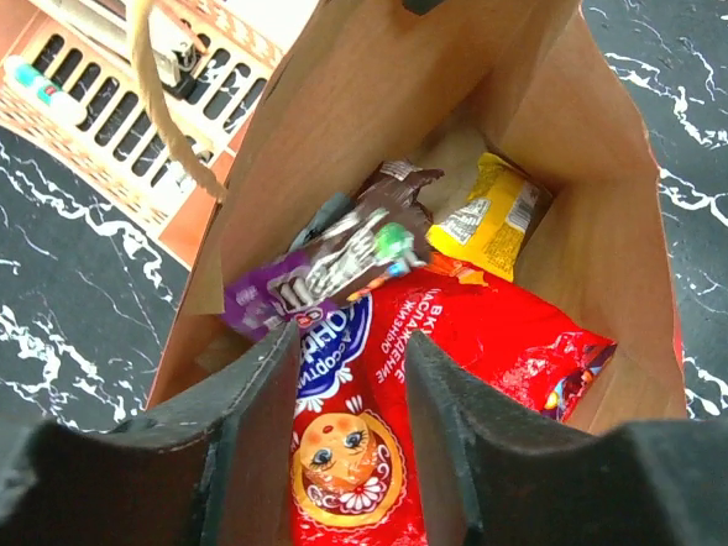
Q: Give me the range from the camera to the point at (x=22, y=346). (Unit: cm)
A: I'd say 44.2 cm.
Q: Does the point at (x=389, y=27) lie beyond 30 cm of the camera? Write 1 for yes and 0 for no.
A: 0
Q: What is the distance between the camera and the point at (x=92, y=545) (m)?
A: Looks like 0.040 m.
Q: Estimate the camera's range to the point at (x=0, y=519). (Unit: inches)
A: 1.2 in, roughly.
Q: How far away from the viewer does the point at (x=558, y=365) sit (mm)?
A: Maybe 209 mm.
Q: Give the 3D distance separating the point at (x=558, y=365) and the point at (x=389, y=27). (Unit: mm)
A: Around 162 mm, point to point.
